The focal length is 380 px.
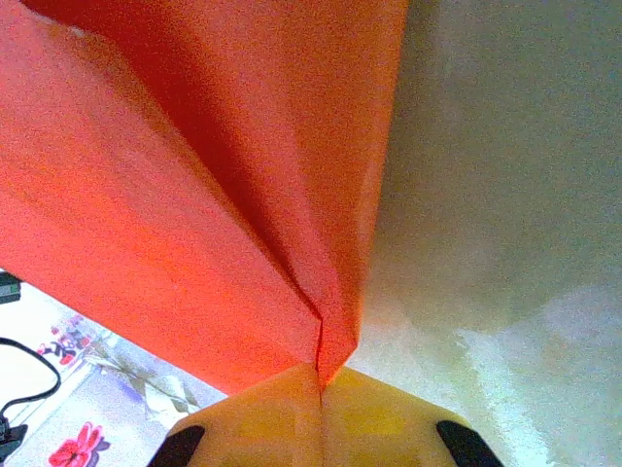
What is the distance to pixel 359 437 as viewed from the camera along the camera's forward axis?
6.1 centimetres

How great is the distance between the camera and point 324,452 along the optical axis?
5.6 cm

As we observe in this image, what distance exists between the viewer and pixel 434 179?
5.3 cm

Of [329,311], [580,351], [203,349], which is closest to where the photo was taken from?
[580,351]

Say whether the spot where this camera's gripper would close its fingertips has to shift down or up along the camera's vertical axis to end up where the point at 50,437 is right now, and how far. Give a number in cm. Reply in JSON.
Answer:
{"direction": "down", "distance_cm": 35.2}

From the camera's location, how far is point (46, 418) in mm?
734

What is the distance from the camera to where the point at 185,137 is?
75 mm

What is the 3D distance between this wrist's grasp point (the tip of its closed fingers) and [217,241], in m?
0.043

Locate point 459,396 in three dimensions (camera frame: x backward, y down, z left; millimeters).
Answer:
(-92, 40, -35)

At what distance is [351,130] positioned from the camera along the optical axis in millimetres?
54

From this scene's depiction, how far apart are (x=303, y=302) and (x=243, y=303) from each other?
28 millimetres

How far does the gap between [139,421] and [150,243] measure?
77.7cm

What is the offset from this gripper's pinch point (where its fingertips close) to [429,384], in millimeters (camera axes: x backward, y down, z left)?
(-2, 2, -27)

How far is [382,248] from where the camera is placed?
6.8cm

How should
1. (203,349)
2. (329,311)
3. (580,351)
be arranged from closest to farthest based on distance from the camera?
(580,351)
(329,311)
(203,349)

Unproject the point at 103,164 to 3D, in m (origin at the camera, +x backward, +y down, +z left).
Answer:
(-0.101, -0.019, 0.057)

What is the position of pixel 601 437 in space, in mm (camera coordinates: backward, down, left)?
(-74, 40, -56)

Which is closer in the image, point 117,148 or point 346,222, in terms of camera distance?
point 346,222

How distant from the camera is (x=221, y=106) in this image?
0.212 feet

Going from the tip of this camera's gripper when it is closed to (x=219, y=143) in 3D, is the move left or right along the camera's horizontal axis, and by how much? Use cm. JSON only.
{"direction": "left", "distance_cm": 2.0}

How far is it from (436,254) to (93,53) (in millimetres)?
74

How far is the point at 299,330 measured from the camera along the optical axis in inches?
3.94

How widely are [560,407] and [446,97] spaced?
0.067m

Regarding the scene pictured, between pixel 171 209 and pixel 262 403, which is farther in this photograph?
pixel 171 209

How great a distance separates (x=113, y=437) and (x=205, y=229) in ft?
2.701

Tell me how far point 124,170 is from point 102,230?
4.7 centimetres

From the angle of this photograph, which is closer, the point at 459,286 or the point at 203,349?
the point at 459,286
